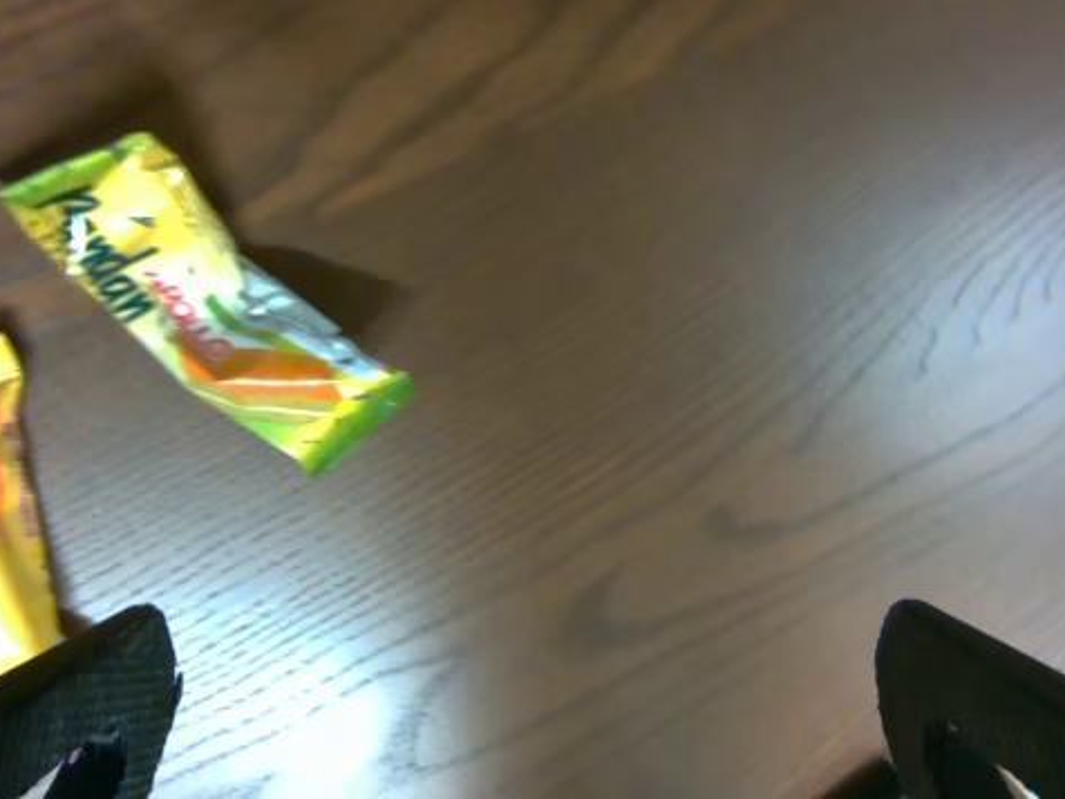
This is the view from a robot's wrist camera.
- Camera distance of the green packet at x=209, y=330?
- Estimated at 21.7 centimetres.
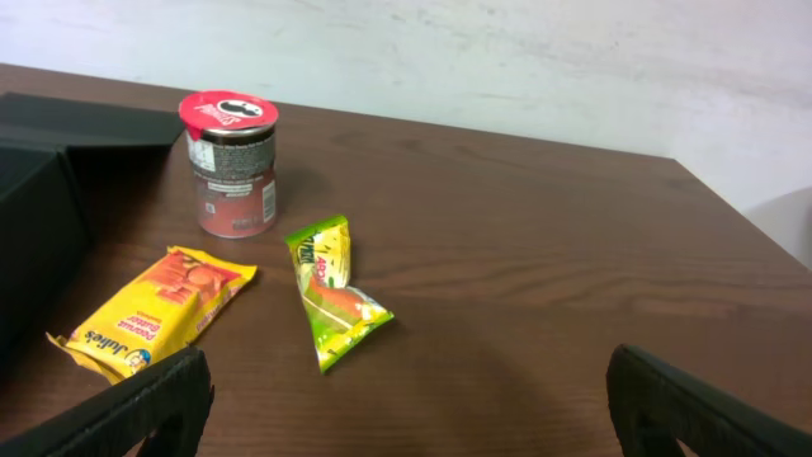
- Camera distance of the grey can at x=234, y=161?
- Estimated at 30.3 centimetres.
